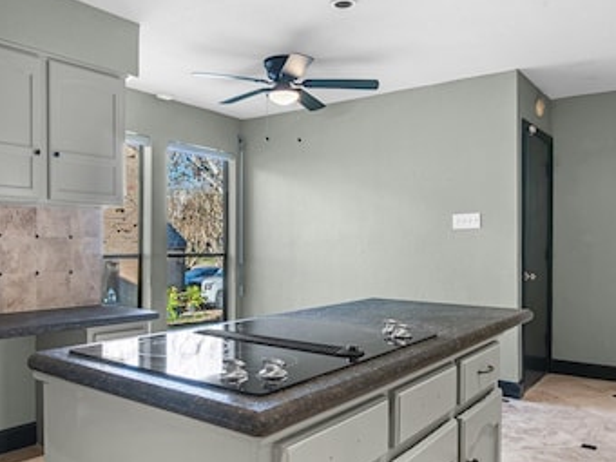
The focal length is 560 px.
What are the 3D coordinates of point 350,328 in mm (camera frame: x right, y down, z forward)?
(140, 331, 1900)

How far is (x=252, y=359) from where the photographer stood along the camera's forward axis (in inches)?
56.4

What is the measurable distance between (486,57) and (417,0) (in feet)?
4.04

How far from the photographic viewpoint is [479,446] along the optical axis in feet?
6.32

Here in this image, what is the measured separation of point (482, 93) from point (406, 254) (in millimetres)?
1541

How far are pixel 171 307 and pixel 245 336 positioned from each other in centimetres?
380

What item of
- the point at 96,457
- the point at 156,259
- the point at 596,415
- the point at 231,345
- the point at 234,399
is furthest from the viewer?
the point at 156,259

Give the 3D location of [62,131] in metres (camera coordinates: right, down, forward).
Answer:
(-1.45, -0.58, 3.28)

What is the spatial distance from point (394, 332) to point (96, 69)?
2.68 metres

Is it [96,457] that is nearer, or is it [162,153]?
[96,457]

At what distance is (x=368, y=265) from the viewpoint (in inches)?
217

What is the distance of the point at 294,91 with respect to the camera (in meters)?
3.93

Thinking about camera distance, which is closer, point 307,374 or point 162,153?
point 307,374

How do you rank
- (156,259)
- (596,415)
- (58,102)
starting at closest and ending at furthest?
1. (58,102)
2. (596,415)
3. (156,259)

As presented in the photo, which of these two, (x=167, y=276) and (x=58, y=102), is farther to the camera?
(x=167, y=276)

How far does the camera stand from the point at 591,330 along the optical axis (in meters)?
5.47

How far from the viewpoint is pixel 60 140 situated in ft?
10.7

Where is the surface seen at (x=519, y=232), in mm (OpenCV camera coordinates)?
(1718, 20, 4704)

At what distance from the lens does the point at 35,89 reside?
3.13 m

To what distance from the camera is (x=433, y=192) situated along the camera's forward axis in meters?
5.13

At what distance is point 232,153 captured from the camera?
244 inches

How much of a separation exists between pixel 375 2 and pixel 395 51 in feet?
2.92

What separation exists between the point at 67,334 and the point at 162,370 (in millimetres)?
2375
